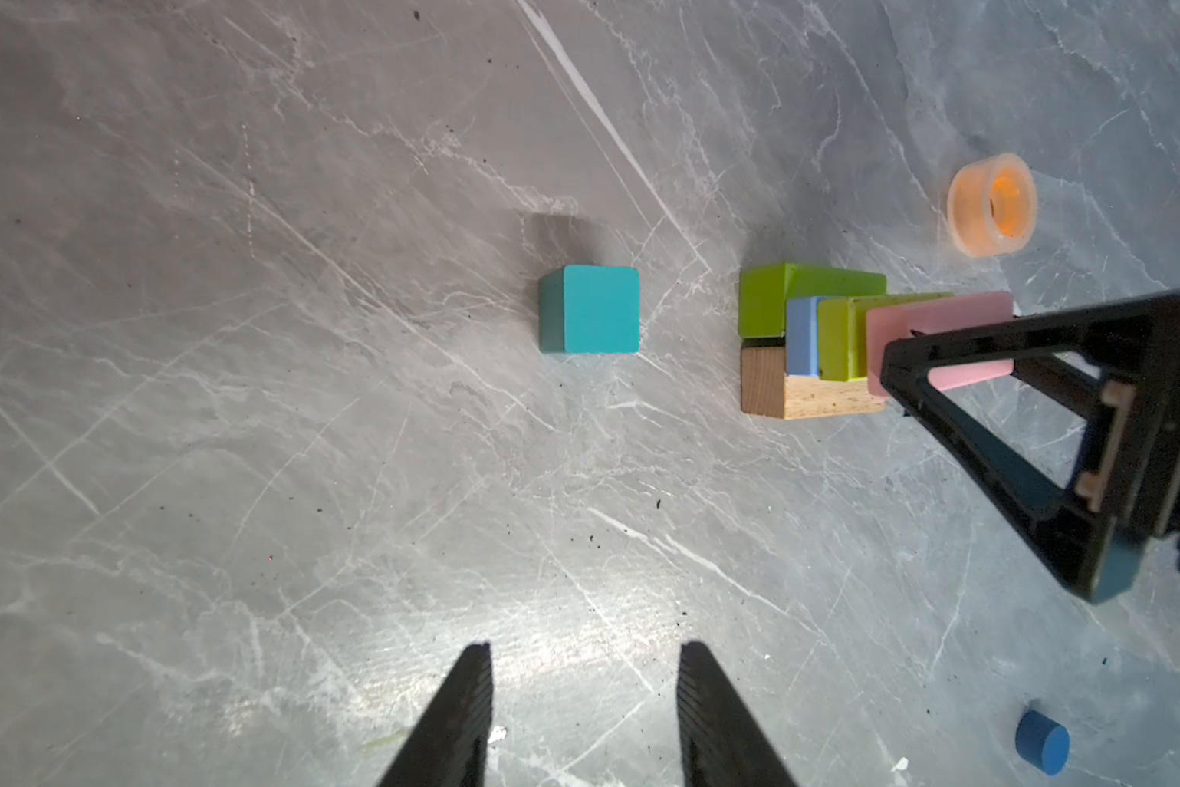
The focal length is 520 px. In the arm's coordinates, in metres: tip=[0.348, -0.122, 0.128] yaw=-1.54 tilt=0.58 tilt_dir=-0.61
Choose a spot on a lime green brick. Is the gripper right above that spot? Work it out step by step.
Lime green brick: pixel (776, 284)
Spot straight below the gripper: (471, 516)
Gap right in the picture ≈ 0.126 m
Gap up in the picture ≈ 0.087 m
Picture right, in the arm's axes = (cos(yaw), sin(yaw)) = (cos(-1.54), sin(-1.54)) = (0.031, -1.000)
Picture up, in the arm's axes = (-sin(yaw), cos(yaw)) = (1.000, 0.031)
Move = gap right × picture right + gap up × picture up = 0.126 × (0.031, -1.000) + 0.087 × (1.000, 0.031) = (0.091, -0.123) m
Target = tip + move = (0.348, -0.122) + (0.091, -0.123) = (0.439, -0.245) m
Length of the move = √(0.091² + (-0.123)²) = 0.153 m
Lined up (within 0.02 m)? 0.153 ≥ 0.02, so no
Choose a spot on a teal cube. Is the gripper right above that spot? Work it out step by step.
Teal cube: pixel (586, 297)
Spot straight below the gripper: (471, 516)
Gap right in the picture ≈ 0.035 m
Gap up in the picture ≈ 0.077 m
Picture right, in the arm's axes = (cos(yaw), sin(yaw)) = (cos(-1.54), sin(-1.54)) = (0.031, -1.000)
Picture up, in the arm's axes = (-sin(yaw), cos(yaw)) = (1.000, 0.031)
Move = gap right × picture right + gap up × picture up = 0.035 × (0.031, -1.000) + 0.077 × (1.000, 0.031) = (0.078, -0.033) m
Target = tip + move = (0.348, -0.122) + (0.078, -0.033) = (0.426, -0.155) m
Length of the move = √(0.078² + (-0.033)²) = 0.085 m
Lined up (within 0.02 m)? 0.085 ≥ 0.02, so no
